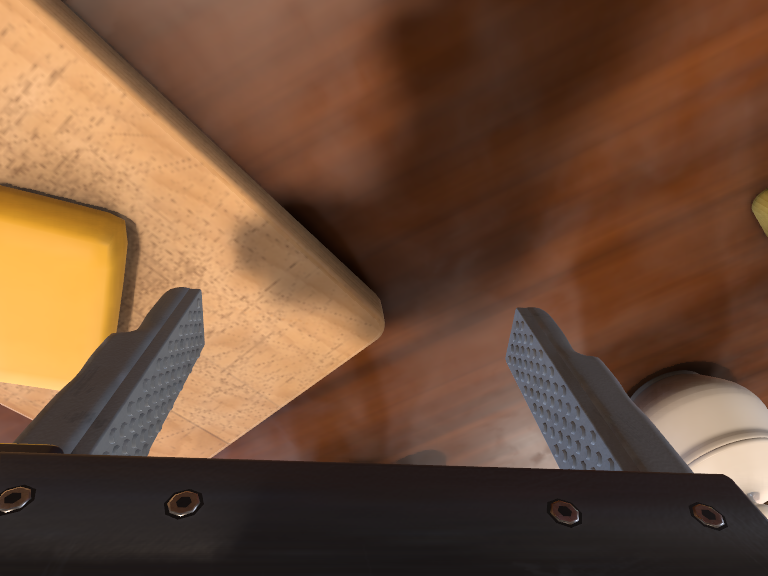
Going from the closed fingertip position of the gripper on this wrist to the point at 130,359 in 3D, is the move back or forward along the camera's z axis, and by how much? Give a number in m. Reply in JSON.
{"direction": "back", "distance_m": 0.047}

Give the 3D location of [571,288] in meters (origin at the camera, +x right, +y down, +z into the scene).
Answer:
(0.107, 0.000, 0.293)

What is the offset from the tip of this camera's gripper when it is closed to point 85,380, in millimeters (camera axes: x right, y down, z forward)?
(-55, 8, -55)

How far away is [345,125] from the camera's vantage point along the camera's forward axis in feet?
0.745

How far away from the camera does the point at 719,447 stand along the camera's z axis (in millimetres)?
283

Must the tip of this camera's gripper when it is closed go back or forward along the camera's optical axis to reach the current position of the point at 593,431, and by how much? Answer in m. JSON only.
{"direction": "back", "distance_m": 0.054}

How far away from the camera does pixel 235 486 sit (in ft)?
0.226

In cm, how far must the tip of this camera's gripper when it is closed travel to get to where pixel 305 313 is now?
9.7

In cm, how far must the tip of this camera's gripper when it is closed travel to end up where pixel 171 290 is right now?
5.8

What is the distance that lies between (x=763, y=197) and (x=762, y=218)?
1.1 centimetres

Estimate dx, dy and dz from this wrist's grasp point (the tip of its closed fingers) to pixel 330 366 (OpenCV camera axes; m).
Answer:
(-0.021, 0.030, 0.113)

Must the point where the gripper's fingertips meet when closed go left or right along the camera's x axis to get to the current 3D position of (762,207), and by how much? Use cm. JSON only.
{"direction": "right", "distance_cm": 20.4}

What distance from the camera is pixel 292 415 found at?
1.065 ft

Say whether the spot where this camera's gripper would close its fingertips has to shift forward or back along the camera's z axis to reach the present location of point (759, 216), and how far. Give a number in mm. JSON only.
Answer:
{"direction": "forward", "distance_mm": 108}

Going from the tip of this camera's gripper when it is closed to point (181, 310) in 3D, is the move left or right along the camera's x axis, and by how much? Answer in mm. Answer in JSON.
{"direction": "left", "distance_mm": 48}

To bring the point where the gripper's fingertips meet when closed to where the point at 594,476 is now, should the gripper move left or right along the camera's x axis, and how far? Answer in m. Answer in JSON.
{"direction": "right", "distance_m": 0.039}

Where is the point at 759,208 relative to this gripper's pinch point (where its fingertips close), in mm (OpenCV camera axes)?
(204, -54, 105)

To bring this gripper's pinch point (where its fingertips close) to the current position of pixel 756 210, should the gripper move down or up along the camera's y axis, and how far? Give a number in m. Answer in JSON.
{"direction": "up", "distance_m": 0.053}
